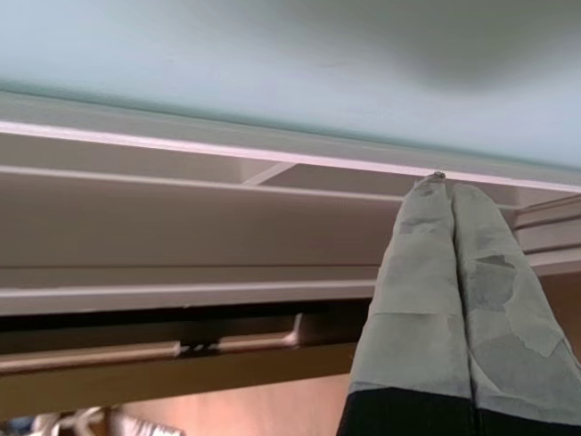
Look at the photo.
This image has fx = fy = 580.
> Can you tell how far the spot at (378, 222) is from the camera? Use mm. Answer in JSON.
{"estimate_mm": 757}
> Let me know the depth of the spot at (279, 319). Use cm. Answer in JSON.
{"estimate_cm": 87.9}
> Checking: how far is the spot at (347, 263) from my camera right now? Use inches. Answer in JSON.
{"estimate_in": 28.6}
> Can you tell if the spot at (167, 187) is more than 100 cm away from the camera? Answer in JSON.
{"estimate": false}
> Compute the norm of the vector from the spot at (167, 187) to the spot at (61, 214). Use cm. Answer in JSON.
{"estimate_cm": 10.6}
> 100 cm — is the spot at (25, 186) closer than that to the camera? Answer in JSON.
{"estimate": true}
